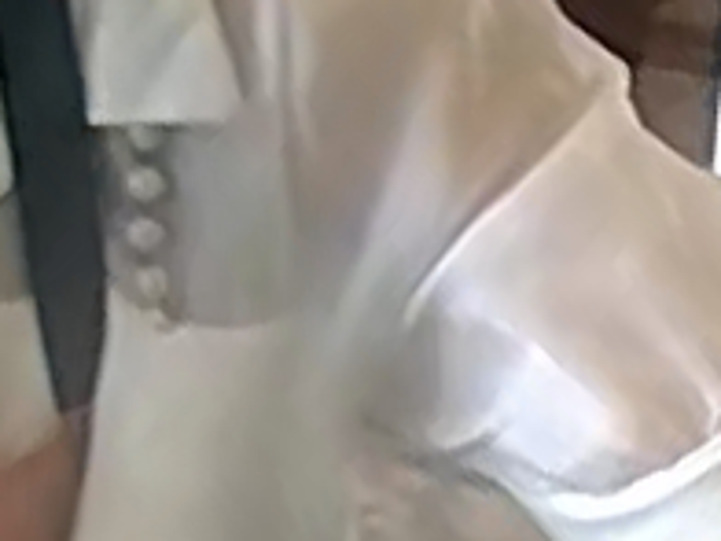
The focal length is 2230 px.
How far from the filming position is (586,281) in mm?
578

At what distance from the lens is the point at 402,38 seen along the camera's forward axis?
1.938ft

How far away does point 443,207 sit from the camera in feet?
1.927

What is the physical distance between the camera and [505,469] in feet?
1.956

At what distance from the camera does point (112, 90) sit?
0.591 m

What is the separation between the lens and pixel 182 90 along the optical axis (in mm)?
593

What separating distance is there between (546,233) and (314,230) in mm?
64

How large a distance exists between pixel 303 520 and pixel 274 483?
0.074ft

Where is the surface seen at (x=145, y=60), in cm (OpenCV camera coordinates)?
(-5.7, -5.6, 58.8)

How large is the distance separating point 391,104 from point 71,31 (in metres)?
0.088

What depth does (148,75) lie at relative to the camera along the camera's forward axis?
0.589 m

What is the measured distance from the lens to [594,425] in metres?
0.577

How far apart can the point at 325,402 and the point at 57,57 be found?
0.404 feet

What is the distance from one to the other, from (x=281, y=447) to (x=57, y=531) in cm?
7.0

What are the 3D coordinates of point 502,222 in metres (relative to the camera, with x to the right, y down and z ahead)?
(0.037, -0.013, 0.585)

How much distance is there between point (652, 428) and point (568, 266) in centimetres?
4.7

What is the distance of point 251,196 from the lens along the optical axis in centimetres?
61.1

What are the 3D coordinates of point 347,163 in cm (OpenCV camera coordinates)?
(-0.4, -2.9, 60.1)
